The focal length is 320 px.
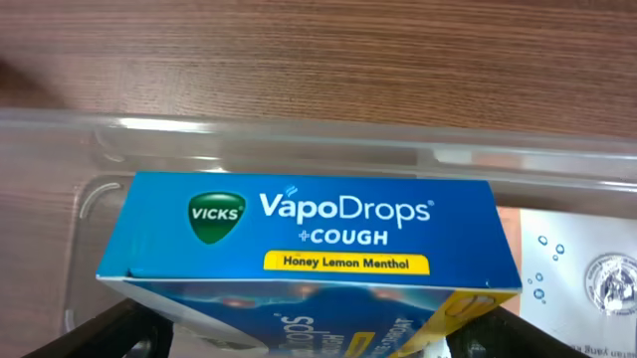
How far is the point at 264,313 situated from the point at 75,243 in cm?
18.1

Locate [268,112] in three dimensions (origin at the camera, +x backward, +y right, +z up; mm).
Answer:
(-191, -28, 38)

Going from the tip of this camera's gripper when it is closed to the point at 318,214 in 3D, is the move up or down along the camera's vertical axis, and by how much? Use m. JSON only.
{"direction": "up", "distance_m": 0.027}

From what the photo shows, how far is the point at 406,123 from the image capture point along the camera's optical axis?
18.0cm

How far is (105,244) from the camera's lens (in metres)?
0.194

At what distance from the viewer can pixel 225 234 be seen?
0.214ft

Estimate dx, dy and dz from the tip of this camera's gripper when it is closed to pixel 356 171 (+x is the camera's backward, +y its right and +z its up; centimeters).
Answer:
(-8.6, 2.3, 3.8)

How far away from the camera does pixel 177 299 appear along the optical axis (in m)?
0.070

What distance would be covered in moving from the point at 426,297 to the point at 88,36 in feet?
0.846

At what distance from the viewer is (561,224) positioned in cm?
12.6

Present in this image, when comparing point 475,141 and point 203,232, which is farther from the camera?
point 475,141

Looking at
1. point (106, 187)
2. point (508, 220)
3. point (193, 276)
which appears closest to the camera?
point (193, 276)

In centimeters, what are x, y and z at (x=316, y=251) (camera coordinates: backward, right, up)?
(-6.2, 0.0, -1.4)

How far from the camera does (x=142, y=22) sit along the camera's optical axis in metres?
0.209

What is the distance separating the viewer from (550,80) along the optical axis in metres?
0.174

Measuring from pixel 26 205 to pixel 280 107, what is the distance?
17.3 cm

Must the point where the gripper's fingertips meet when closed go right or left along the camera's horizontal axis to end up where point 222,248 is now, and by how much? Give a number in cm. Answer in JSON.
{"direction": "left", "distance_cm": 1.8}

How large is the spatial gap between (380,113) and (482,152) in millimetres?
59

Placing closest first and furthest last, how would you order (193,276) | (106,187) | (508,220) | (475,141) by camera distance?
1. (193,276)
2. (508,220)
3. (475,141)
4. (106,187)

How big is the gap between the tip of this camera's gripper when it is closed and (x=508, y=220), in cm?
8.7

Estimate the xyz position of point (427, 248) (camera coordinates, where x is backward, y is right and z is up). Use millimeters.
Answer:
(-61, 21, -13)

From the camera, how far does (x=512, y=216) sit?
0.129 m

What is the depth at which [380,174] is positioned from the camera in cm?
17.9

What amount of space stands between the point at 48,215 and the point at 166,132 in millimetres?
92

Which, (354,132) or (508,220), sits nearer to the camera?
(508,220)

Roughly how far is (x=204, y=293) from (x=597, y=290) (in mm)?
142
